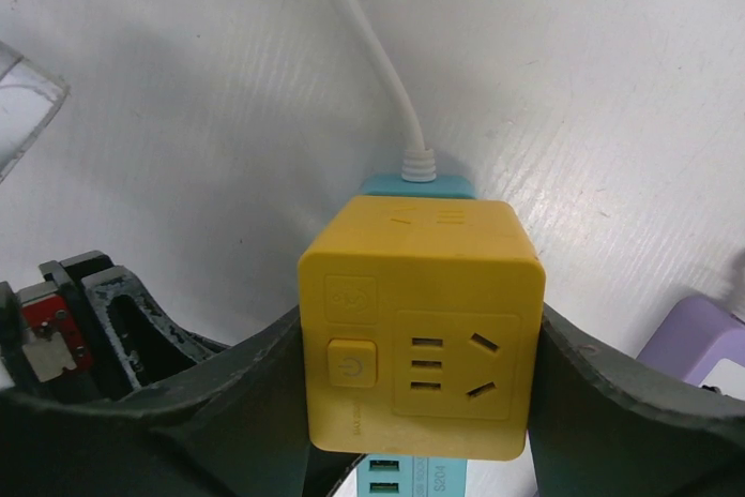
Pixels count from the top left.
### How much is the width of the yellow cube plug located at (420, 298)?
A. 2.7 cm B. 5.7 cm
B

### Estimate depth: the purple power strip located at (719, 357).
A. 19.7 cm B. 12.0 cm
A

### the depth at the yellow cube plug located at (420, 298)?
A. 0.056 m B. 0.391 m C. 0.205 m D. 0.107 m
D

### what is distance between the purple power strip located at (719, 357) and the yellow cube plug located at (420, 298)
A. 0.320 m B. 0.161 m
B

